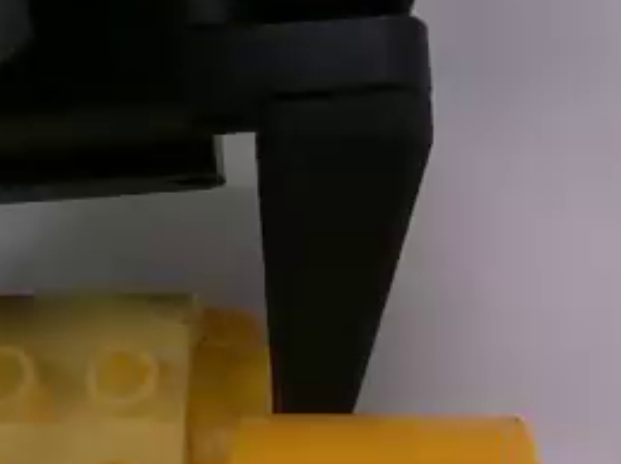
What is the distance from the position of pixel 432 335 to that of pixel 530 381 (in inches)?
0.82

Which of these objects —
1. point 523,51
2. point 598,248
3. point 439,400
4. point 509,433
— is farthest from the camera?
point 523,51

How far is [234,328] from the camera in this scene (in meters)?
0.132

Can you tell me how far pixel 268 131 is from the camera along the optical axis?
0.365 ft

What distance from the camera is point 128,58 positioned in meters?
0.111

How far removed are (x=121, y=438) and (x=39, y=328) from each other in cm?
1.9

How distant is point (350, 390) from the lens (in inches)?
4.85

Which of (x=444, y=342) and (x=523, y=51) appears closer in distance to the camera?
(x=444, y=342)

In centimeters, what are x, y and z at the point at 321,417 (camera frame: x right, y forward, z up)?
(0.1, 10.3, -2.0)

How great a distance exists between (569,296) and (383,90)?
9.1 cm

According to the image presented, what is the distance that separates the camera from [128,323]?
124mm

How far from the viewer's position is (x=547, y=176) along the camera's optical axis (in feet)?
0.672

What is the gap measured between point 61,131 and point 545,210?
0.380ft

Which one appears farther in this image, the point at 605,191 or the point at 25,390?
the point at 605,191

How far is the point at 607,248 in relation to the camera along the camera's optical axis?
0.632 feet

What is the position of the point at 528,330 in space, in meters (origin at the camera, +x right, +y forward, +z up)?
(0.042, 0.181, -0.019)

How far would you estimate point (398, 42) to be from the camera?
0.111m

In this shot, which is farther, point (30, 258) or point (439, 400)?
point (30, 258)

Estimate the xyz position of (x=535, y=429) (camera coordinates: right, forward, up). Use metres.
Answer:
(0.041, 0.168, -0.036)

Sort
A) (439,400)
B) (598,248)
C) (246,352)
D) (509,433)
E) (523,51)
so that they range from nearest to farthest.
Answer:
(509,433), (246,352), (439,400), (598,248), (523,51)

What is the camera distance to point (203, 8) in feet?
0.365
